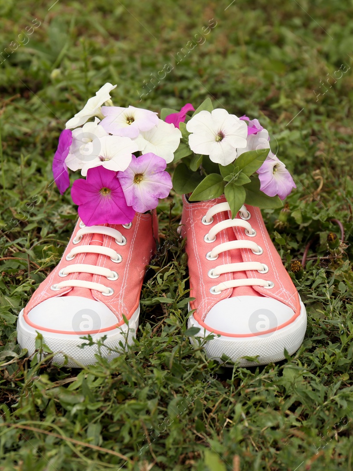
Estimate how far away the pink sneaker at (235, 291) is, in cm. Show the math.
Edges: (243, 205), (243, 366)
Actual size across the line of sight: about 13.7 cm
Apparent size = 366 - 205 = 161 px
Focal length: about 1000 px
Depth = focal length * actual size / apparent size = 1000 * 13.7 / 161 = 85.1 cm
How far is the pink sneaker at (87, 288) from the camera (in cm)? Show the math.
Edges: (81, 218), (81, 366)
Actual size across the line of sight: about 12.5 cm
Apparent size = 366 - 218 = 148 px
Depth = focal length * actual size / apparent size = 1000 * 12.5 / 148 = 84.5 cm
